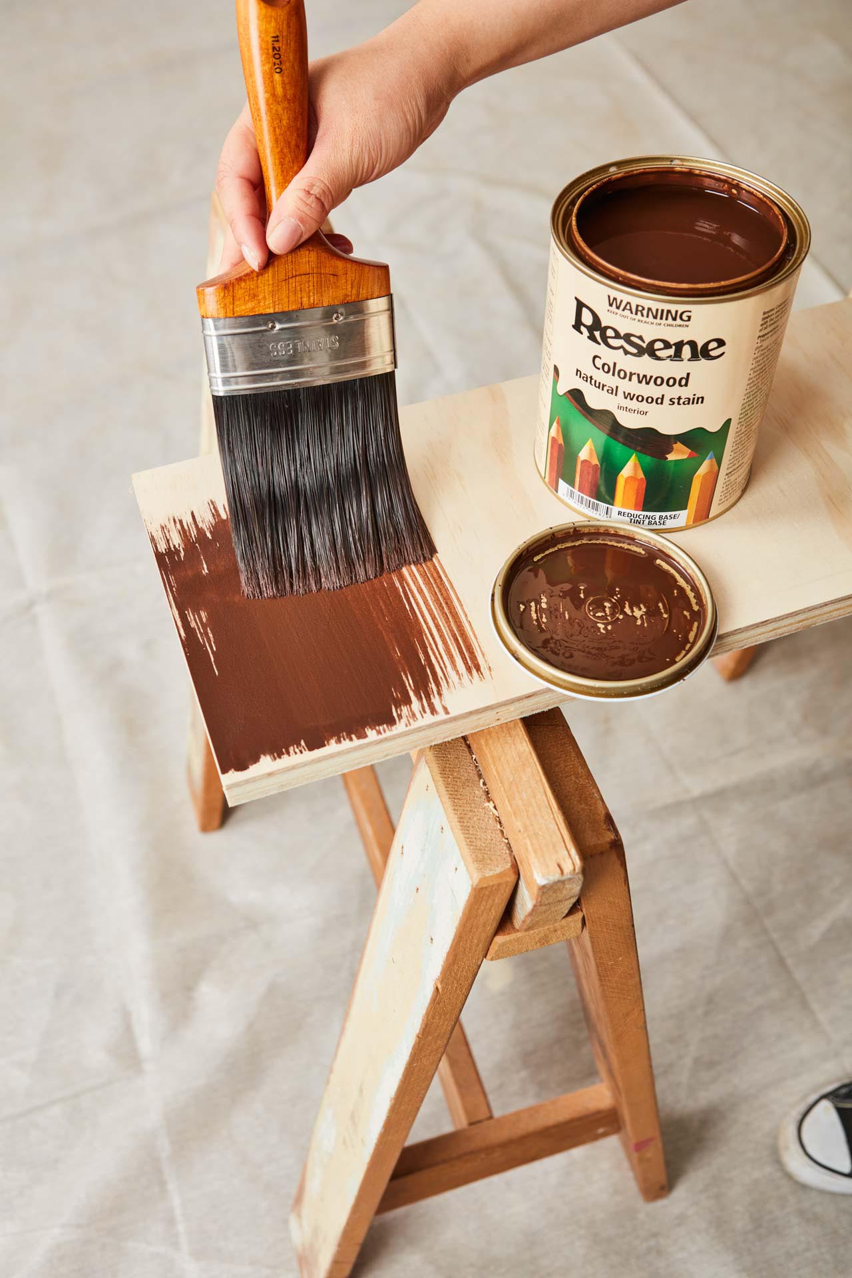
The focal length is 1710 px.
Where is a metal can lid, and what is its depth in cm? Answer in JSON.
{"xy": [604, 610], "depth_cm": 74.7}
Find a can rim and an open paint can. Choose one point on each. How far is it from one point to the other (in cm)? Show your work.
Can rim: pixel (707, 168), depth ≈ 75.5 cm
Open paint can: pixel (663, 335), depth ≈ 70.3 cm
Difference in the image plane ≈ 8.7 cm
Depth difference = 75.5 - 70.3 = 5.2 cm
Total distance = √(difference in the image plane² + depth difference²) = √(8.7² + 5.2²) = 10.1 cm
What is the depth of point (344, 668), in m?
0.742
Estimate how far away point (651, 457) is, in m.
0.752
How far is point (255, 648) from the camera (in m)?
0.748
